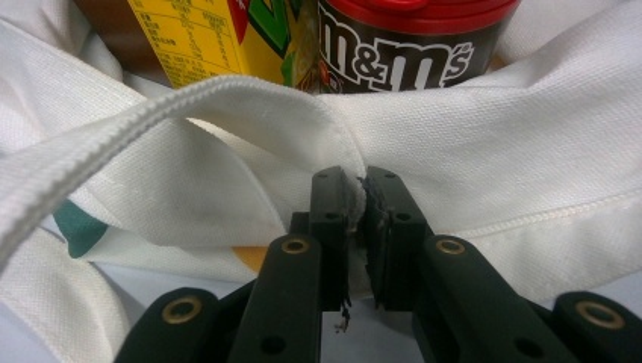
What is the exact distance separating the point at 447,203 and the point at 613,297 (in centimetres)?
6.1

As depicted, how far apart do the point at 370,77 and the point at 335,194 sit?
4.7 cm

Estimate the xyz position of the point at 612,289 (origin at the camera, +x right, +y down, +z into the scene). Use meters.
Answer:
(0.095, 0.035, 0.106)

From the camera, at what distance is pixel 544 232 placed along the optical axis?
0.102m

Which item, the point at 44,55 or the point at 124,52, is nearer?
the point at 44,55

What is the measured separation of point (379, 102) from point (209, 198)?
0.056 meters

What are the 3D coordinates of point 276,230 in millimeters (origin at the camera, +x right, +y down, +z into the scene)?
(-13, 14, 95)

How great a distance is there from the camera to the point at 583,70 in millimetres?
84

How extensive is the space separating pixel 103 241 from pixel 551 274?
0.480 ft

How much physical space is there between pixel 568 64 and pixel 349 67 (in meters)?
0.061

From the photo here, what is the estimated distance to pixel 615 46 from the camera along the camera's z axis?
83 millimetres

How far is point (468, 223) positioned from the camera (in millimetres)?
103

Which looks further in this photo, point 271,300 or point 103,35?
point 103,35

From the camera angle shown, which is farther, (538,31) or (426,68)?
(538,31)

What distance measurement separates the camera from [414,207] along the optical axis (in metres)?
0.075

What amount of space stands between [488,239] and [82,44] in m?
0.189

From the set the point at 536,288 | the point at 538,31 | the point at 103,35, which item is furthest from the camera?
the point at 103,35

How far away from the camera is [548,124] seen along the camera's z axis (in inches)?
3.64

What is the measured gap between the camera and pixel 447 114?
0.305 ft

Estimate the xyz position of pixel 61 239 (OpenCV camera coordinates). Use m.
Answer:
(-0.099, 0.023, 0.125)

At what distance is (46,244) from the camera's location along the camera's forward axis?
12.2 cm

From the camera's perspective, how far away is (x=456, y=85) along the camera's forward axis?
0.107 meters

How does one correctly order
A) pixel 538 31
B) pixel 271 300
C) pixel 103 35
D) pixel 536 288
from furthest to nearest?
pixel 103 35, pixel 538 31, pixel 536 288, pixel 271 300
